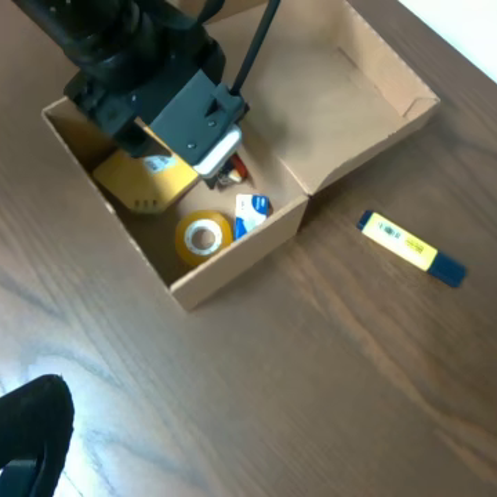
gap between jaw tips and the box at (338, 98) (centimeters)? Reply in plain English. Measured at the fingertips, my distance to the box is 35.7cm.
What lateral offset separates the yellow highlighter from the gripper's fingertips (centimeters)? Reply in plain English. The left-right offset of the yellow highlighter with respect to the end effector is 12.2cm to the right.
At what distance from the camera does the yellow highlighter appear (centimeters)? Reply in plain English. Judging by eye, the yellow highlighter is 44.7cm from the camera.
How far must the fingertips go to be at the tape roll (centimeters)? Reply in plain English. Distance from the fingertips to the tape roll: 35.5cm.
